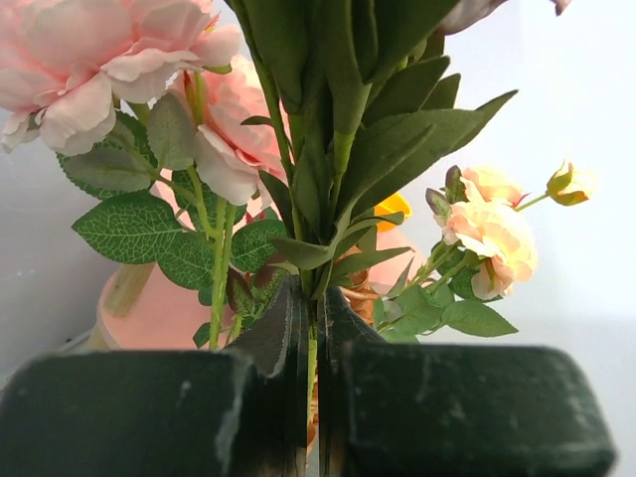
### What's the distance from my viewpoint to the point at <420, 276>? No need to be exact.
about 12in

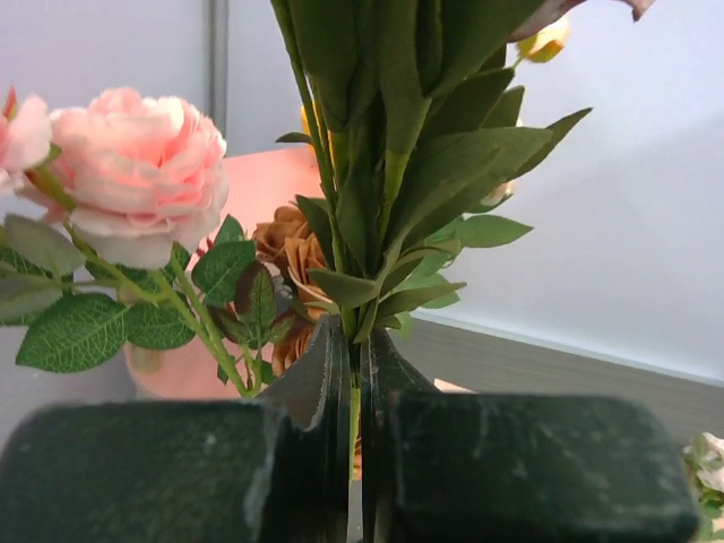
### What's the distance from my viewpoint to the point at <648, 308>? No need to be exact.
about 34in

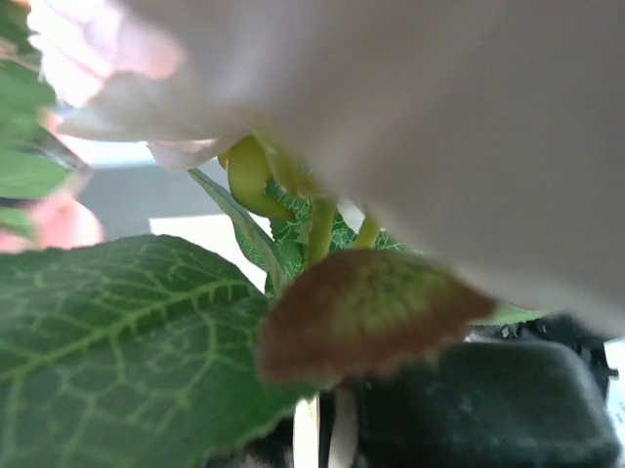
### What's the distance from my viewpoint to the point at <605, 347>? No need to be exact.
about 17in

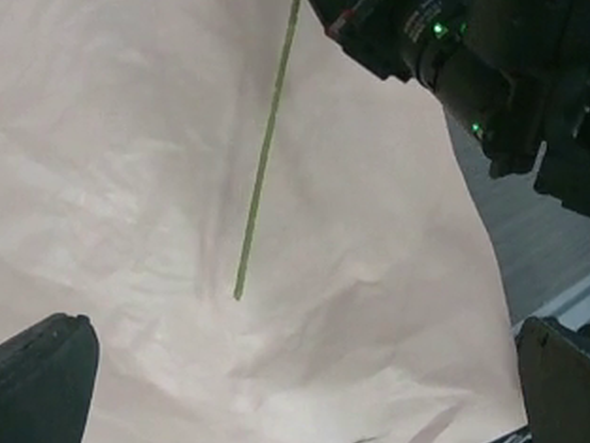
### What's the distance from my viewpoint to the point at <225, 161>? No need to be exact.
about 20in

